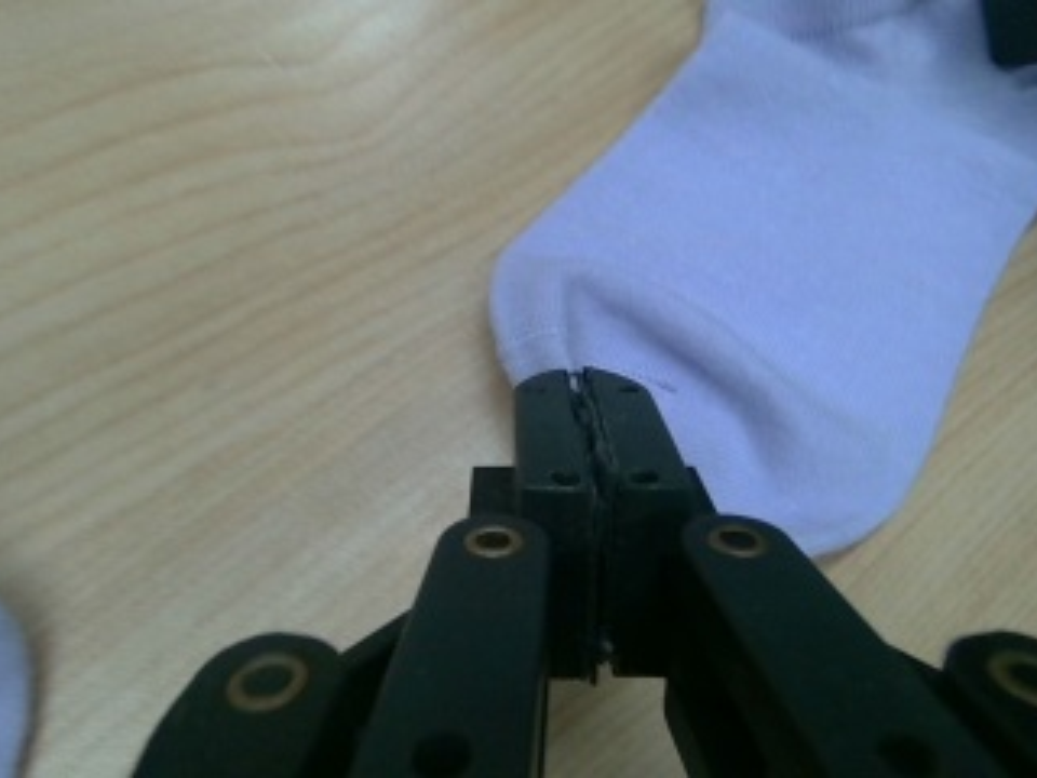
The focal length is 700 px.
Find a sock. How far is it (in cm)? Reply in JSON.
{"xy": [756, 267], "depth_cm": 12.7}
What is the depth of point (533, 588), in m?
0.06
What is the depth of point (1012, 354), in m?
0.14
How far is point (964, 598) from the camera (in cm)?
11.4
